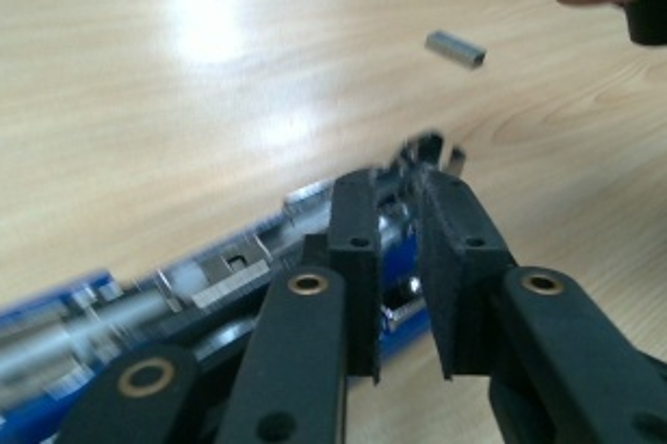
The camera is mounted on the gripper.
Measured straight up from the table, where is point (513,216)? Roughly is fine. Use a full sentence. Point (513,216) is 0 mm above the table.
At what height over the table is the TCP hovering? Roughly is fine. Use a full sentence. The fingertips are 42 mm off the table.
